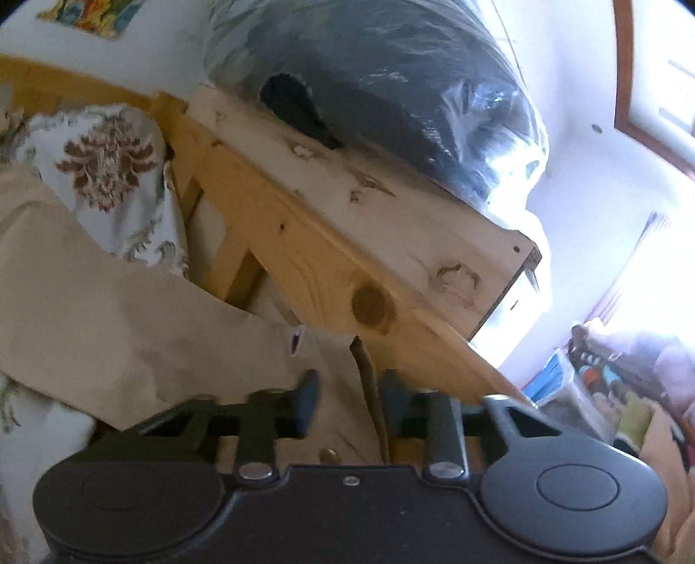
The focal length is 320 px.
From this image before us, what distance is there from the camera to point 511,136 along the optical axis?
0.165 meters

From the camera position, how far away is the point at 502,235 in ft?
0.488

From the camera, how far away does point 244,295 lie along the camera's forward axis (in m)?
0.254

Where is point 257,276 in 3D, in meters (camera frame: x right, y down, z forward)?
(-0.075, -0.019, 0.251)

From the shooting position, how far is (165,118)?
466 millimetres

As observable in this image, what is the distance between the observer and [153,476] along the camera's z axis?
0.047m

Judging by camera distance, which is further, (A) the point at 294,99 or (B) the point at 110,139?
(B) the point at 110,139

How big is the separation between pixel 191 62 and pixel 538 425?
786 millimetres

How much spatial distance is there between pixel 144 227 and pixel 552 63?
2.345m

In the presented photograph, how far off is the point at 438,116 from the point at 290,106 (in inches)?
4.85

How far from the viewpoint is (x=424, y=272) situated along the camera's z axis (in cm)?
16.7

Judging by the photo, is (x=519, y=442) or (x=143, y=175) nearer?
(x=519, y=442)

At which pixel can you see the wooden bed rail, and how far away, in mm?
(330, 260), 177 mm

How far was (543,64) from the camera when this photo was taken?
132.6cm

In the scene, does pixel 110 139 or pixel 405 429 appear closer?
pixel 405 429

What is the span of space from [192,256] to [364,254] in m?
0.223

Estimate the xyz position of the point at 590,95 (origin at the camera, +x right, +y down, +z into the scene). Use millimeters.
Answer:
(1619, -1393, 1422)

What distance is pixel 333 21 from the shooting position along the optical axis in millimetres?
176
